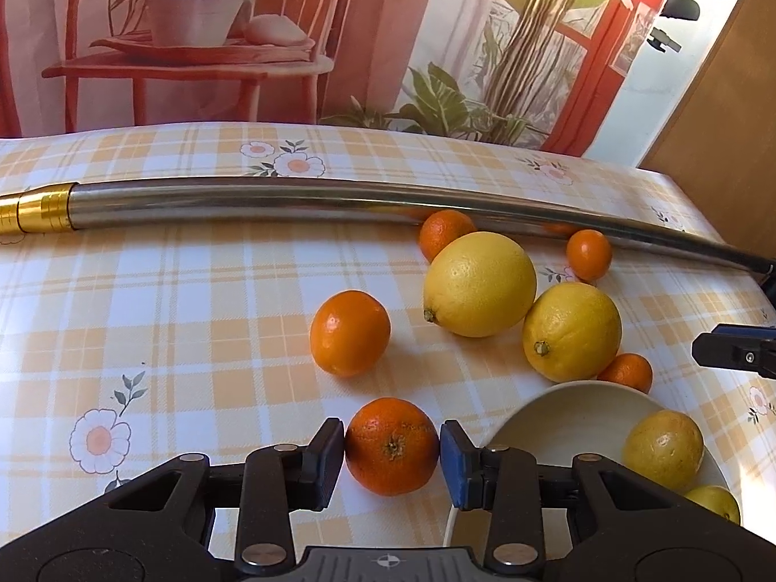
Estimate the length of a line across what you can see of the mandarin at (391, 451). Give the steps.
Physical size ≈ 3.5 cm
Edge pixels: (390, 496), (394, 398)
Size in pixels = √((394 − 390)² + (496 − 398)²) = 98 px
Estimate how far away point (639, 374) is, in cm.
21.4
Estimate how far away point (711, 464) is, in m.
0.19
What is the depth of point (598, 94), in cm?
61.6
